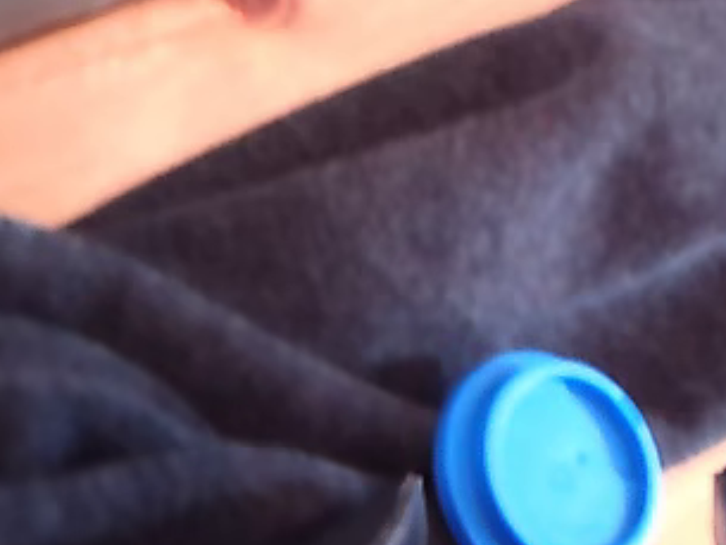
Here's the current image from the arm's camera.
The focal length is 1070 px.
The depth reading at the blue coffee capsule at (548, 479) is 13.7cm.
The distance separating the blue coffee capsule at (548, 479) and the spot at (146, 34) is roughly 9.8cm.
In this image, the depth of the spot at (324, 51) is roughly 18.4cm.
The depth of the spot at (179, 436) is 13.0cm.
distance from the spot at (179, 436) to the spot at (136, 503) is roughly 1.1cm
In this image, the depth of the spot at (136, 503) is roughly 12.1cm.
